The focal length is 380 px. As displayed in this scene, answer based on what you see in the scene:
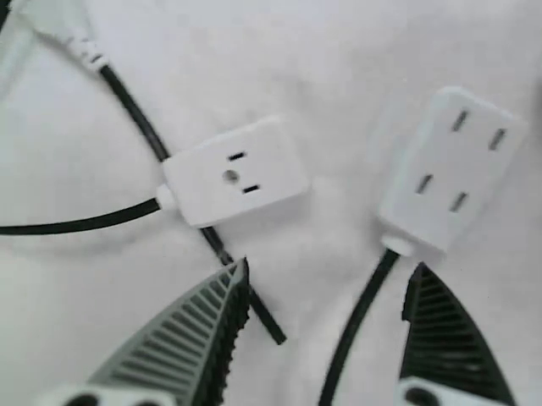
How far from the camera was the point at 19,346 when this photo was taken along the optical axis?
0.18 m

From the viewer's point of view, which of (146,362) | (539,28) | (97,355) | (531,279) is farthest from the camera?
(97,355)

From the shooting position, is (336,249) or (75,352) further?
(75,352)

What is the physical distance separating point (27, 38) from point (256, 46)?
0.08 metres

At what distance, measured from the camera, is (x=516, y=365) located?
0.14m

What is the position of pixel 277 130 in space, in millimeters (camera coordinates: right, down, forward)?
(5, -22, 125)

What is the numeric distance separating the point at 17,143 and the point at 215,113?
8.0 cm

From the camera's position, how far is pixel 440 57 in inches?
4.75

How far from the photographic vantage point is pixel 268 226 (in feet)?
0.47

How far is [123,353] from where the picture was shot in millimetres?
87

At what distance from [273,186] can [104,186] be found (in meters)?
0.07

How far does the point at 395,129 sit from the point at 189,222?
7.7 cm

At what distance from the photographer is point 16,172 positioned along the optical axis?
0.501ft

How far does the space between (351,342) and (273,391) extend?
0.150 ft

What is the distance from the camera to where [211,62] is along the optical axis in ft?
0.43

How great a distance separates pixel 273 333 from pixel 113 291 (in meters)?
0.07

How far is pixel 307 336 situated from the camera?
15.3cm

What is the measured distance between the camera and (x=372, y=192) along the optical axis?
0.14 m

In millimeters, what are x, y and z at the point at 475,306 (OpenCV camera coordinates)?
(77, 39, 140)

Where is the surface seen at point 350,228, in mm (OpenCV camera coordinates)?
(32, 11, 139)

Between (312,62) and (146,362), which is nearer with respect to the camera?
(146,362)

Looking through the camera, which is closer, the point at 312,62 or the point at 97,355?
the point at 312,62

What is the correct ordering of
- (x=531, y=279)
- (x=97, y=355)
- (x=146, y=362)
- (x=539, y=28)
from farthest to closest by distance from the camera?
(x=97, y=355), (x=531, y=279), (x=539, y=28), (x=146, y=362)
